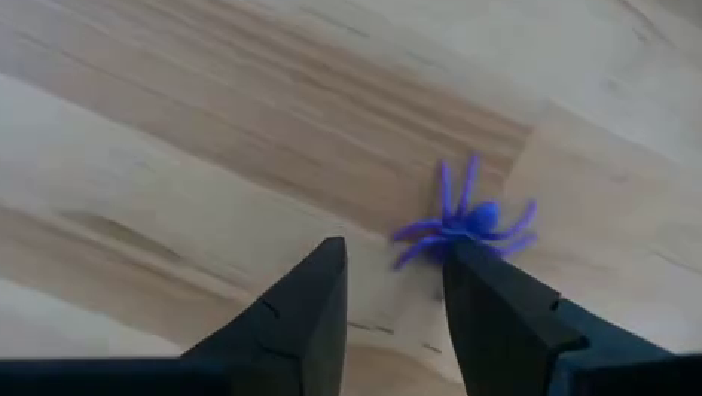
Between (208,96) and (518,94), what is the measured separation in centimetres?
6.9

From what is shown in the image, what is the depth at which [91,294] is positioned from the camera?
0.372 ft

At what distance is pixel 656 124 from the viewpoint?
0.366ft

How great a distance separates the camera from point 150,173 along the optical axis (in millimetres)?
107

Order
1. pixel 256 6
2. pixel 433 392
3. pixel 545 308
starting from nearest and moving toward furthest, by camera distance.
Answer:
pixel 545 308 → pixel 256 6 → pixel 433 392

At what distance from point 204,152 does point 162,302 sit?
0.037 m

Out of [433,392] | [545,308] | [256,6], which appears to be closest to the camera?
[545,308]

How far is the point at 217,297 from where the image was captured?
0.379ft

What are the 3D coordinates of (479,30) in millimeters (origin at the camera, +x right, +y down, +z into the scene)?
(28, -37, 104)

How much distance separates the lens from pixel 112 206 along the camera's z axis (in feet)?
0.356

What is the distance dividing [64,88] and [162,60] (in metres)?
0.022

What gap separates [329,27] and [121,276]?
2.90 inches

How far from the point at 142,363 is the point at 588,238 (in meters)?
0.110

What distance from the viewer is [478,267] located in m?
0.089

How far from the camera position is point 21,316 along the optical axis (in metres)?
0.114

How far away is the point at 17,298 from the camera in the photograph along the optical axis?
0.369 feet

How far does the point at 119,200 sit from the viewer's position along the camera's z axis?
108 mm

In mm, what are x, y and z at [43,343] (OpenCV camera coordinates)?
(-73, 34, 116)

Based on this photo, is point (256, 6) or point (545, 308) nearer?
point (545, 308)

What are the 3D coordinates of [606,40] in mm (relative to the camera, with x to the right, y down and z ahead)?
(57, -35, 106)

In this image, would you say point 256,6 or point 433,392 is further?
point 433,392

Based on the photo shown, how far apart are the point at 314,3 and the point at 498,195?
6.0 centimetres

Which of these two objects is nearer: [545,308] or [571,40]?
[545,308]
